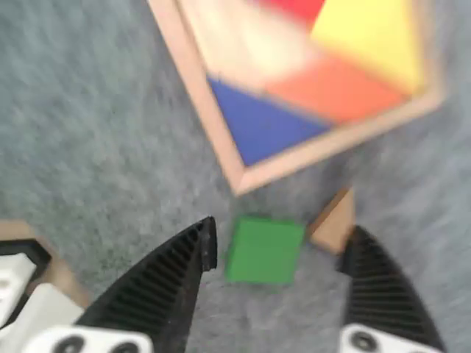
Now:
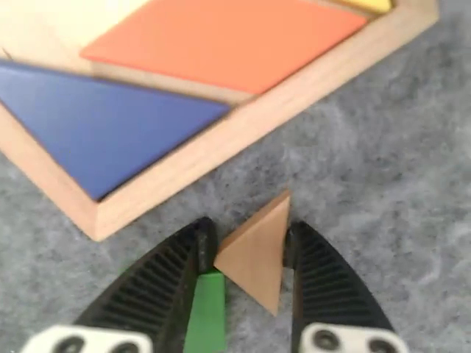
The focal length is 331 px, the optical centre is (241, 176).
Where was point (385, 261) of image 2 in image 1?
[406, 240]
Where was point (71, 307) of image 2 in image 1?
hidden
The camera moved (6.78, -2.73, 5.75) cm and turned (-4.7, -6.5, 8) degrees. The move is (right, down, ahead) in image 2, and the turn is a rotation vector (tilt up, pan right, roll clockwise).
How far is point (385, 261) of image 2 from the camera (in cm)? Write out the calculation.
In image 1: (406, 240)
Lens distortion: small
With the camera's turn undone = (406, 240) rotated by (4.7, 6.5, -8) degrees = (460, 188)
Parallax in x = 460 - 385 = 75 px
Pixels from centre = 460 - 241 = 219 px
Depth = (focal length * move right - pixels from centre * move ahead) / parallax = (331 * 6.78 - 219 * 5.75) / 75 = (2244.18 - 1259.25) / 75 = 984.93 / 75 = 13.1 cm
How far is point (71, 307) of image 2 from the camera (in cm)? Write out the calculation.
In image 1: hidden, so can't triangulate
Estimated depth ≈ 12.3 cm
